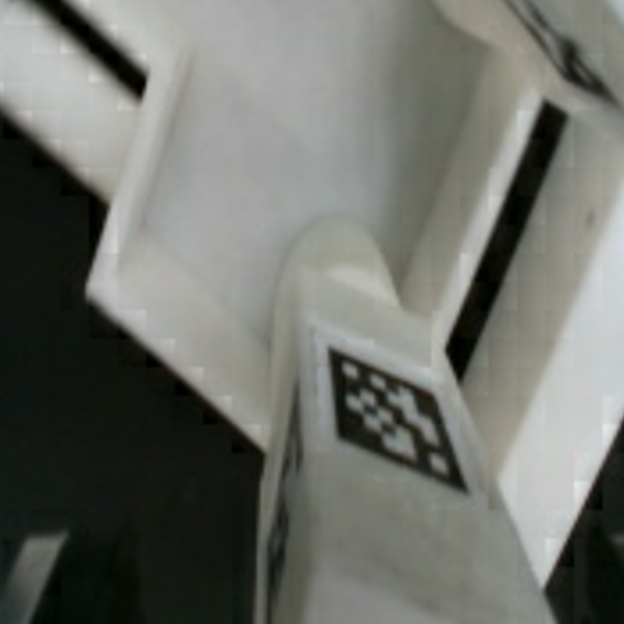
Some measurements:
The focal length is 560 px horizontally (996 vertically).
**Question:** what depth is point [58, 372] at
A rough figure will do.
**Answer:** Roughly 15 cm.

**Question:** I want to know how far point [58, 372] is from point [237, 504]. A rough figure will do.
**Answer:** Roughly 5 cm.

**Question:** Please identify which of point [237, 504] and point [262, 112] is nearest the camera.
**Answer:** Point [262, 112].

**Question:** Estimate depth: point [550, 8]. A rough figure will do.
**Answer:** Roughly 7 cm.

